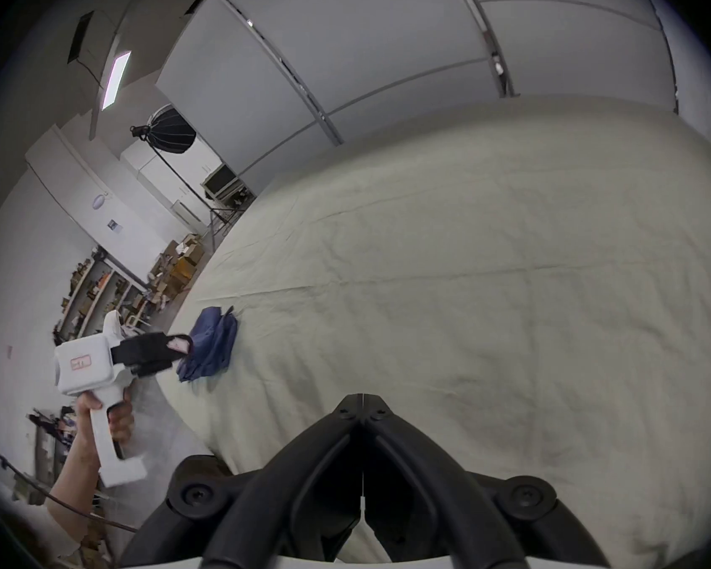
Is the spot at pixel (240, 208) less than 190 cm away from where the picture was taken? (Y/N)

N.

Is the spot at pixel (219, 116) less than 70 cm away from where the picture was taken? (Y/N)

N.

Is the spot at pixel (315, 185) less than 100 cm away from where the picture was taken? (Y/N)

Y.

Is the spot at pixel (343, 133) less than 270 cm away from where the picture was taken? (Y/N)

Y.

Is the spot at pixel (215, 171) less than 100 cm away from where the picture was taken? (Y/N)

N.

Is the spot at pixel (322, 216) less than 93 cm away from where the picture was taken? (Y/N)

Y.

